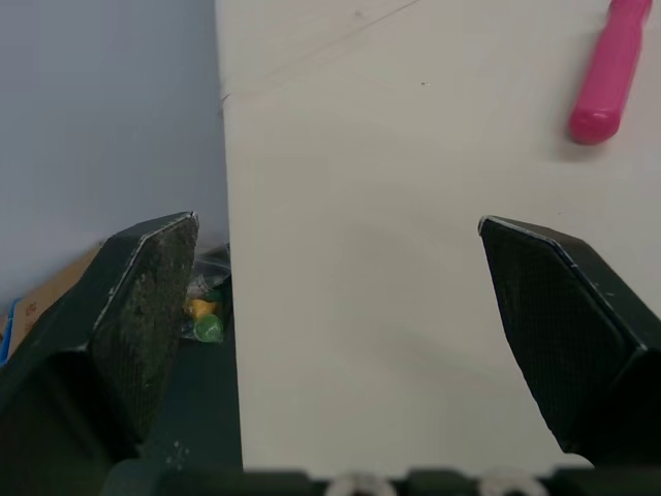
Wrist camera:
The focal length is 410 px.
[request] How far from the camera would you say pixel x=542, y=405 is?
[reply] About 0.074 meters.
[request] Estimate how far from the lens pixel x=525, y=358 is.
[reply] The camera is 0.080 meters from pixel x=525, y=358.
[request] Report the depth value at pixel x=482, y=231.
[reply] Somewhere near 0.103 meters.
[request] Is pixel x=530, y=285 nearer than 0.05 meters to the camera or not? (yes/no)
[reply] no
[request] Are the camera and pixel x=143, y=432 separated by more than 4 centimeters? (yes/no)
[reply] yes
